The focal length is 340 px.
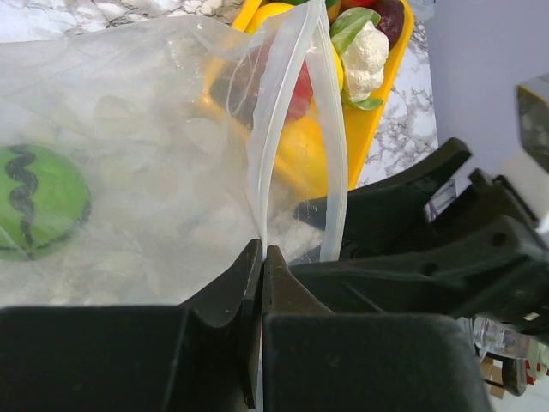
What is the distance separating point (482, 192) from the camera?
19.2 cm

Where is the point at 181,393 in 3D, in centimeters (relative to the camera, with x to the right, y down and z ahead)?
(-1.1, 2.1, 3.7)

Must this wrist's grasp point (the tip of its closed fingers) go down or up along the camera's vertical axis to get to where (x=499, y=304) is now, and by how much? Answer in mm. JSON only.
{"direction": "down", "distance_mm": 31}

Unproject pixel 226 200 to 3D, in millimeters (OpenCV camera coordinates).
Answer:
(-52, -10, 351)

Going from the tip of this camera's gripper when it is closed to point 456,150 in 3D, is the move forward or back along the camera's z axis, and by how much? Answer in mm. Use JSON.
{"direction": "forward", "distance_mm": 59}

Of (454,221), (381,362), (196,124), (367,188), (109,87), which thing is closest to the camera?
(381,362)

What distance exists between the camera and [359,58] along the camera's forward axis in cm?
41.9

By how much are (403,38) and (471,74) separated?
0.251 m

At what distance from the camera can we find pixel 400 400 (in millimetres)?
29

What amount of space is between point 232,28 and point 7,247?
11.04 inches

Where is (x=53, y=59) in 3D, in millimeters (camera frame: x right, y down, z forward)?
(-192, -129, 286)

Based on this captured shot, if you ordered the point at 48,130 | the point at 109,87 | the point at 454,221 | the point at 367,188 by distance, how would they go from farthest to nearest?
the point at 109,87, the point at 48,130, the point at 367,188, the point at 454,221

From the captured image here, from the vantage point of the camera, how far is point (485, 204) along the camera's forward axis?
185mm

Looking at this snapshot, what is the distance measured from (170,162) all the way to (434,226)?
0.260 m

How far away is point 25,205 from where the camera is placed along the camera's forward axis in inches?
11.04

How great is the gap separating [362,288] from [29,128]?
0.970 feet

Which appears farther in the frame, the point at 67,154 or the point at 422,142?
the point at 422,142

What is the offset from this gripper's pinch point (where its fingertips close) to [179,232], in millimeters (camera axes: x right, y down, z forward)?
(-93, 4, 195)

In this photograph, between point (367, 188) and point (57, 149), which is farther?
point (57, 149)

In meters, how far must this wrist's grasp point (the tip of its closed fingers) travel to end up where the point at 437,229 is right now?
0.126

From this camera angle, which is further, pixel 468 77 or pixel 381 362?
pixel 468 77

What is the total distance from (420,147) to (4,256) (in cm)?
69.7

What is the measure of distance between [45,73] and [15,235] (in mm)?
140

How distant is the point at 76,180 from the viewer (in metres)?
0.305

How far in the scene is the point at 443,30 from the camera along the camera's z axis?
69.1 cm

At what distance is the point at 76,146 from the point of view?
0.305m

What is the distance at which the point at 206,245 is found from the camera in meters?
0.344
